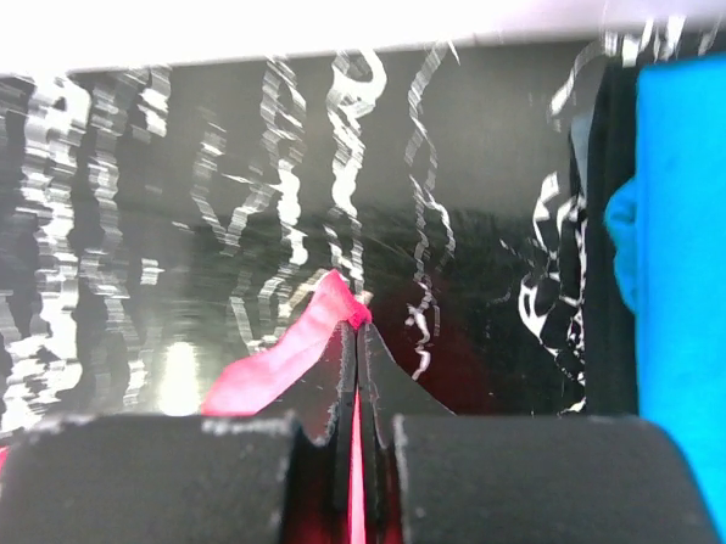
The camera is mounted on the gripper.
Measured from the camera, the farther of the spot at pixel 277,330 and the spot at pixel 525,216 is the spot at pixel 277,330.
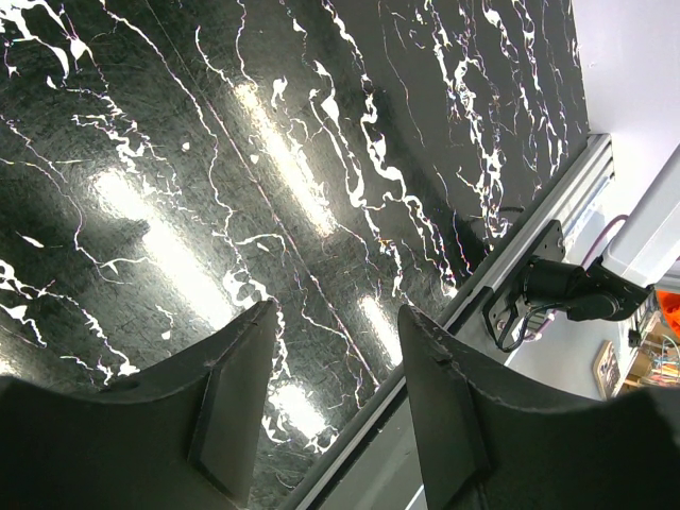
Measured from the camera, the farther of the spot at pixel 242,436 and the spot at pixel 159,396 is the spot at pixel 242,436.
